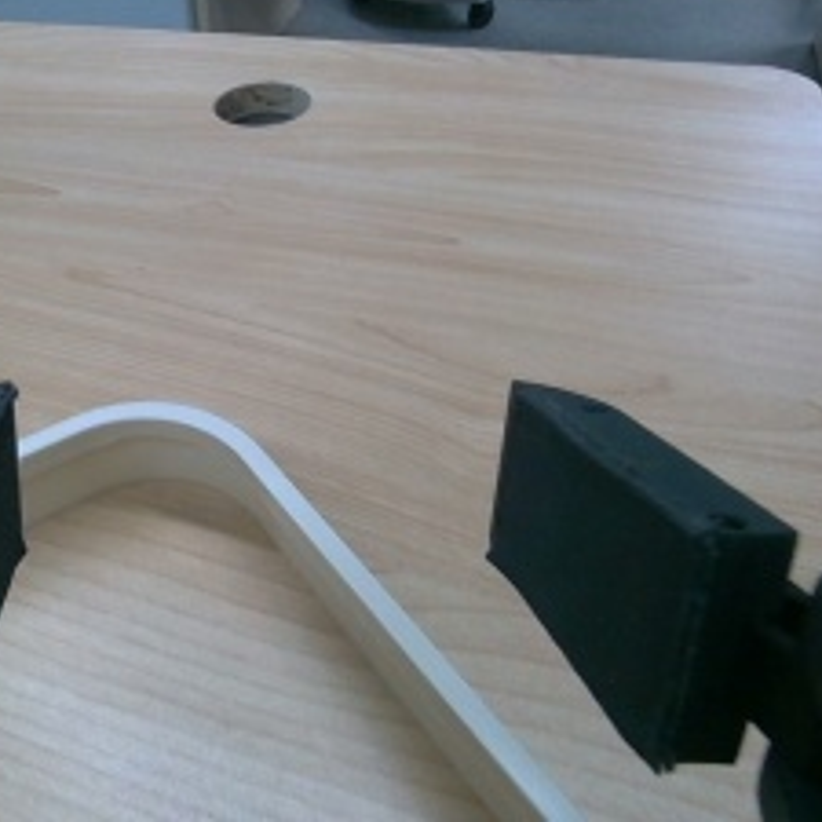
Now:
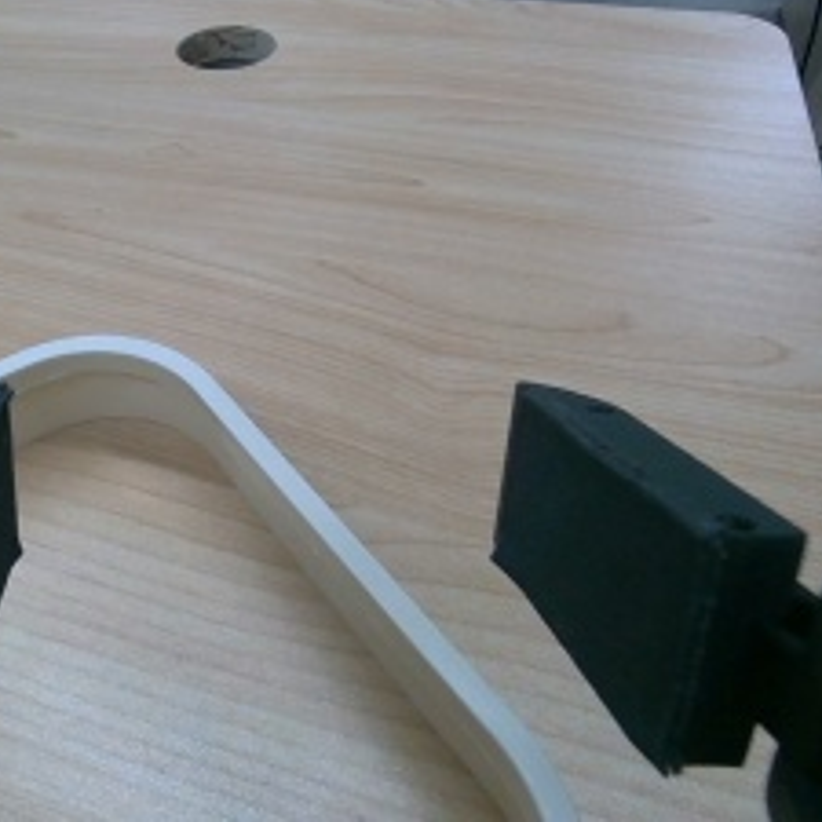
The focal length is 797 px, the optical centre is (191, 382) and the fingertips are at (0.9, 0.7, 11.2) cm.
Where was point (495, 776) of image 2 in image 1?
out of view
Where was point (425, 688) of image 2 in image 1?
[469, 758]
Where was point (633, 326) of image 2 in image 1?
[674, 389]
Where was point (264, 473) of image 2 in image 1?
[304, 534]
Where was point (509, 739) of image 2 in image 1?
[554, 812]
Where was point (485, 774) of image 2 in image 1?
out of view
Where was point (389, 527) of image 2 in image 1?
[431, 594]
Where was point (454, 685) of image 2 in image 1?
[496, 753]
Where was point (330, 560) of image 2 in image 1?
[371, 624]
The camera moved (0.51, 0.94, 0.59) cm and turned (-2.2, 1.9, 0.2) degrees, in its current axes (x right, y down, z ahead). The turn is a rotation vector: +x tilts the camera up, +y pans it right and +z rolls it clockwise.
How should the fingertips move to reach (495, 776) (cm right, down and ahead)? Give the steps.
Same point in image 1: out of view, so can't triangulate
Depth ≈ 14.5 cm
Right of the camera = (x − centre x) × depth / focal length = (495 − 191) × 14.5 / 797 = 5.5 cm
Down from the camera = (y − centre y) × depth / focal length = (776 − 382) × 14.5 / 797 = 7.2 cm
Offset = (right, down, depth) − fingertips = (5.5, 7.2, 14.5) − (0.9, 0.7, 11.2) = (4.6, 6.5, 3.3) cm
Between the fingers? no
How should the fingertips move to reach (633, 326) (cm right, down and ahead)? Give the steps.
Same point in image 1: (674, 389)
Lens distortion: small
With the camera's turn undone = (674, 389) rotated by (2.2, -1.9, -0.2) degrees = (639, 357)
Parallax in y = 357 − 326 = 31 px
Pixels from centre = 357 − 382 = -25 px
Depth = (focal length × move down − pixels from centre × move ahead) / parallax = (797 × 0.94 − (-25) × 0.59) / 31 = (749.18 − (-14.75)) / 31 = 763.93 / 31 = 24.6 cm
Right of the camera ≈ 13.8 cm
Down from the camera ≈ -1.7 cm
Offset = (right, down, depth) − fingertips = (13.8, -1.7, 24.6) − (0.9, 0.7, 11.2) = (12.9, -2.4, 13.4) cm
Between the fingers? no
